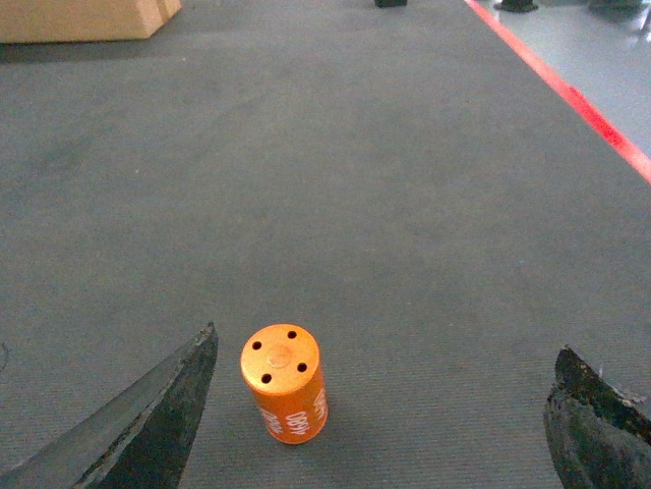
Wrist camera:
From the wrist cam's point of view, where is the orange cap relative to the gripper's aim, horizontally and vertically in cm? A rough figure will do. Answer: 4 to the left, then 10 down
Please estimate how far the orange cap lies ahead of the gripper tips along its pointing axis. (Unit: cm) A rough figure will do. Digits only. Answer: 9
